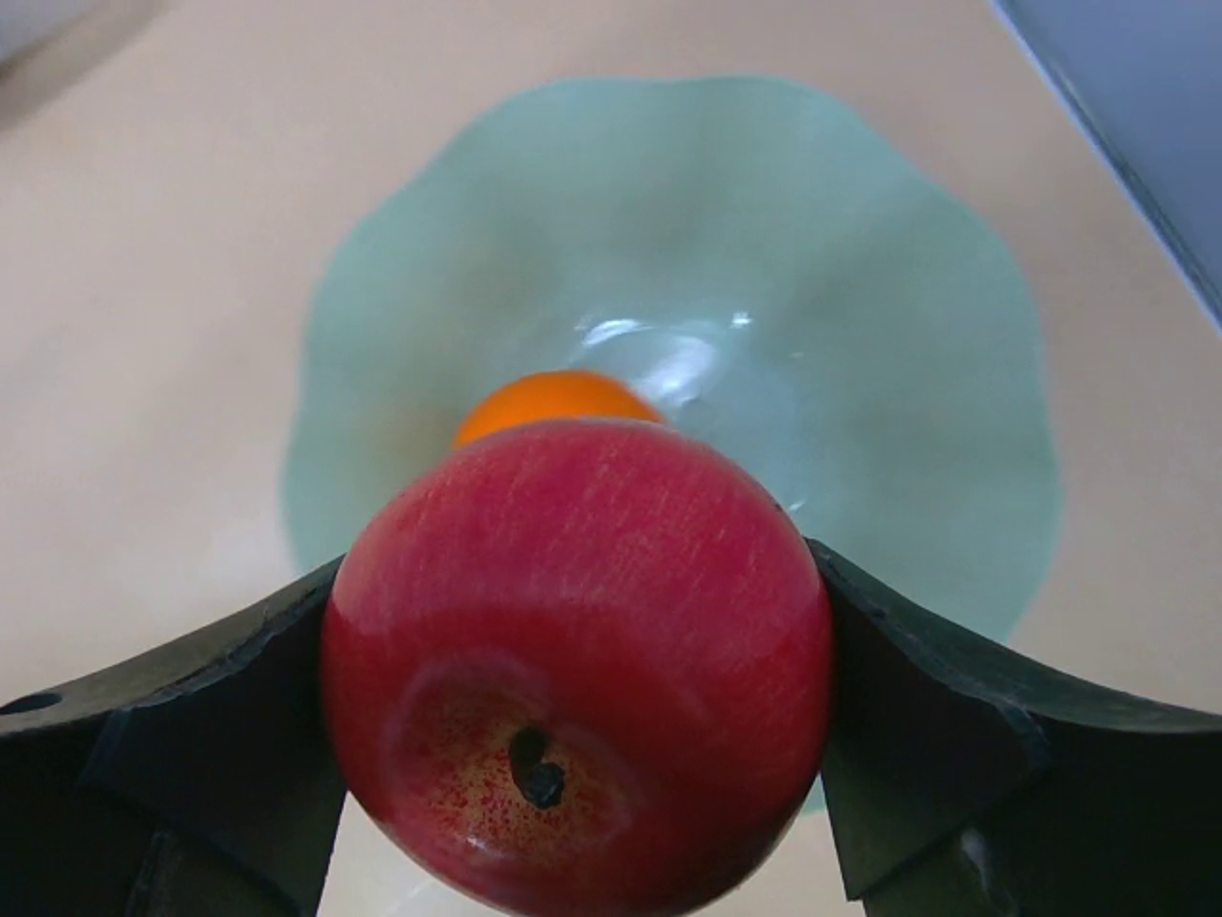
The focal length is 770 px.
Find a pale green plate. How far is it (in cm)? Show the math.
Pixel: (898, 325)
Endpoints: (311, 303), (1041, 375)
Apparent span = √((1041 − 311)² + (375 − 303)²) = 734 px
Real span ≈ 22.0 cm
Distance from the camera = focal length × real span / apparent span = 770 × 22.0 / 734 = 23.1 cm
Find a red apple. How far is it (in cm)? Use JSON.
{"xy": [577, 660], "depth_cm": 8.6}
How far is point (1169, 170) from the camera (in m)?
0.277
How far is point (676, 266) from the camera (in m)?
0.254
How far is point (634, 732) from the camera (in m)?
0.086
